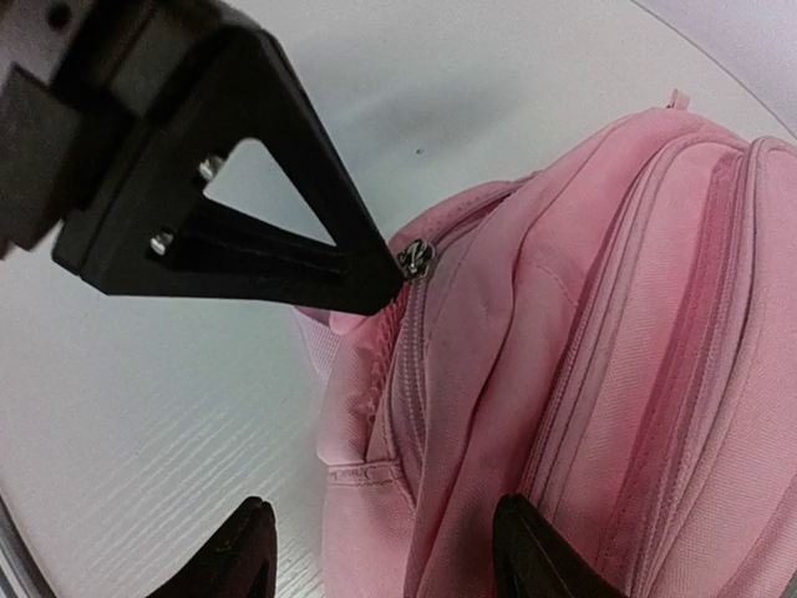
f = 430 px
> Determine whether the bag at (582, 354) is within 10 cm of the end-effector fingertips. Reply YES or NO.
YES.
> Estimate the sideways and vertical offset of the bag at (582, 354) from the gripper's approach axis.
Right: 4.9 cm / up: 2.8 cm.
